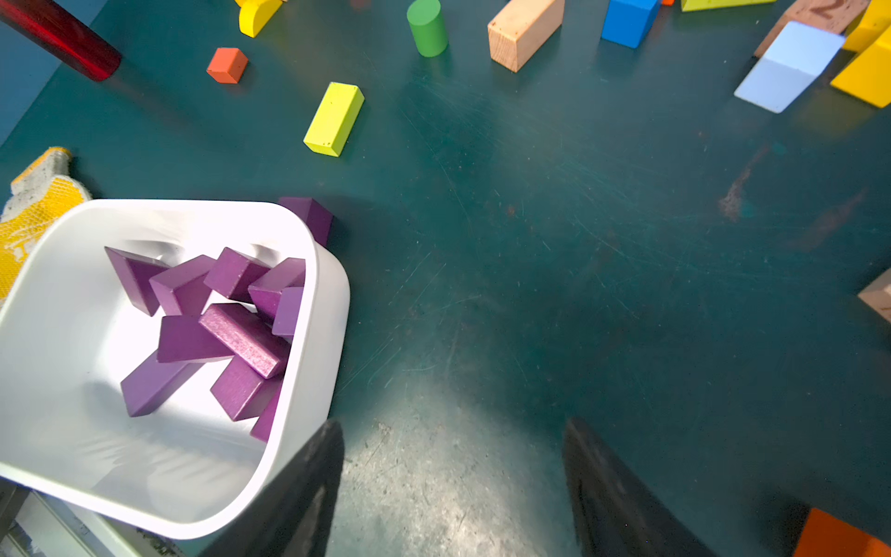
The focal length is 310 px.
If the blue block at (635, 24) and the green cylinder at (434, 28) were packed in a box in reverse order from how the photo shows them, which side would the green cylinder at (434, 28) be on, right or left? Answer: right
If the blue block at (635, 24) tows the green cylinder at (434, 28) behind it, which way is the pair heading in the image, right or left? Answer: right
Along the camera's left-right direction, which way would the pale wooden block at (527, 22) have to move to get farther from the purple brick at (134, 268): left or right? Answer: right
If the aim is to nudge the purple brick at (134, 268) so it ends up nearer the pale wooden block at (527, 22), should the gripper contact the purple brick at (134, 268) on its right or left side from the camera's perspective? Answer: left
